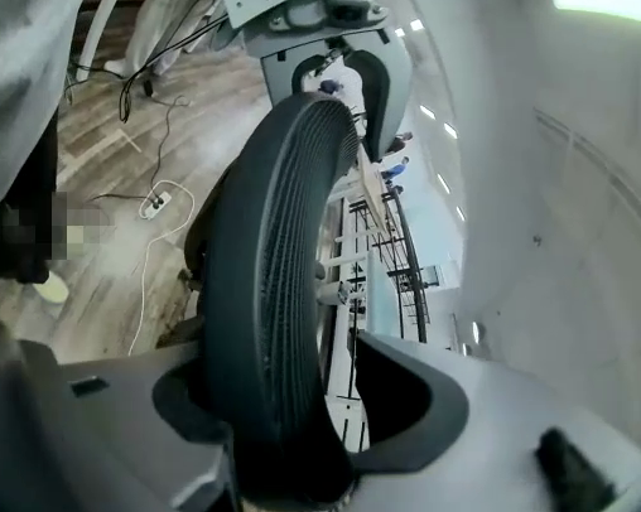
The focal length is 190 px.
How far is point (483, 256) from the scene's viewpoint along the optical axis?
3653mm

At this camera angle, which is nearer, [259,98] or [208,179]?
[208,179]

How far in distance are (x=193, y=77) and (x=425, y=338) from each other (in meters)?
3.28

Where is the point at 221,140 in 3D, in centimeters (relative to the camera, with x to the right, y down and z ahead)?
(-82.8, -96.6, 131.0)

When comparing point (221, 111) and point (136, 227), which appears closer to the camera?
point (136, 227)

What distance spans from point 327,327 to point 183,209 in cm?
214.4

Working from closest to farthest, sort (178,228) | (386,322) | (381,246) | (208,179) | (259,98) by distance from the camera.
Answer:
(178,228), (208,179), (386,322), (259,98), (381,246)

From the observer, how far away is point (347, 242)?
2991 mm

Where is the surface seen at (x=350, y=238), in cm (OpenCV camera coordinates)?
(45.6, -25.8, 288.9)

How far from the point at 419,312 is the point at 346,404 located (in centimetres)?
118.6

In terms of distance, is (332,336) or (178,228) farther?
(332,336)

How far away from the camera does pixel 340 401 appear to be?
1.68 m

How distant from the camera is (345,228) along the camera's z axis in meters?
3.12

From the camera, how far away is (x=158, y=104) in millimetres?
809

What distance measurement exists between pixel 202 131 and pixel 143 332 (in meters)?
1.43

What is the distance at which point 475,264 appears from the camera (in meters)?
3.96

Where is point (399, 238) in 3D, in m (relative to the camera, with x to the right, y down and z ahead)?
(1.791, -0.370, 4.158)

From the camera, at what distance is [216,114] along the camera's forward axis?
4.184 feet

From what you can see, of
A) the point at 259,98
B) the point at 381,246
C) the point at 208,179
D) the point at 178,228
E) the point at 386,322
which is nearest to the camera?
the point at 178,228

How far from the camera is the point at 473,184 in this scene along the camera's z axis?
2609 mm

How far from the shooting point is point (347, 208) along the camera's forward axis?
3.52 metres

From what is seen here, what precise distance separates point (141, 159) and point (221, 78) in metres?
1.40

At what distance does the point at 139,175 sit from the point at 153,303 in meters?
0.71
